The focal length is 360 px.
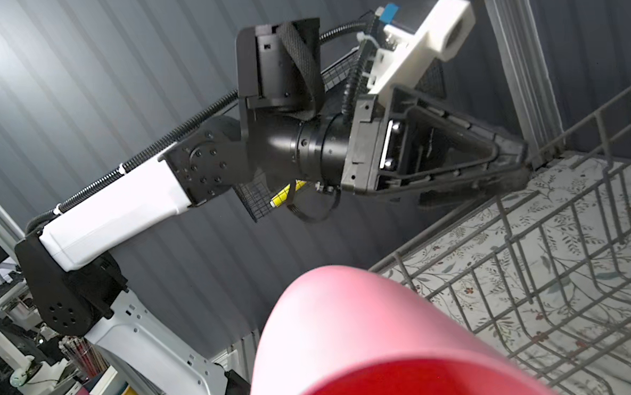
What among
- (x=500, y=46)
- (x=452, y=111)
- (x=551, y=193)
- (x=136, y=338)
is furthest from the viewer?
(x=500, y=46)

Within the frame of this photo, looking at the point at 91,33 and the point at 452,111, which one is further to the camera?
the point at 91,33

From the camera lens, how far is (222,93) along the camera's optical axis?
0.677 meters

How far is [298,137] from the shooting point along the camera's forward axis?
0.314 meters

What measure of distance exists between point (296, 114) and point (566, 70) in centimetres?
67.3

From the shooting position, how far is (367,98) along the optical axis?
267 millimetres

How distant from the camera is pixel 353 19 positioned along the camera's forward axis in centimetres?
71.7

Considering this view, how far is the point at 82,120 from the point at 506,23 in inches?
32.05

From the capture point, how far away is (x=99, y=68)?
0.603m

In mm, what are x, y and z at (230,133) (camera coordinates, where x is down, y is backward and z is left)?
(-54, -323, 80)

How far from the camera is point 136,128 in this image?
2.114 ft

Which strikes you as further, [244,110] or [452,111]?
[244,110]

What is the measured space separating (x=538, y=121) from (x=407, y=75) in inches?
26.79

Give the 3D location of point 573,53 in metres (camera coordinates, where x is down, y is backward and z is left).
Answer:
(-0.230, -0.754, -0.438)

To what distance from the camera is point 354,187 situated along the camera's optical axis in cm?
24.3

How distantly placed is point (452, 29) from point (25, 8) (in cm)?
66.4

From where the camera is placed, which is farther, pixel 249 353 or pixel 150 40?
pixel 249 353

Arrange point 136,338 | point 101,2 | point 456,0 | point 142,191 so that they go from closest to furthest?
point 456,0 → point 142,191 → point 136,338 → point 101,2

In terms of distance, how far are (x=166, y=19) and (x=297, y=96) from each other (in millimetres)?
455

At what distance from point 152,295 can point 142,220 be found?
1.506ft

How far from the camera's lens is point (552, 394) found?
85mm

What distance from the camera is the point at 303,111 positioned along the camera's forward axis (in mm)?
318

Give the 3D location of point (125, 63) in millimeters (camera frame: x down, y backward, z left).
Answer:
(-226, -615, 344)
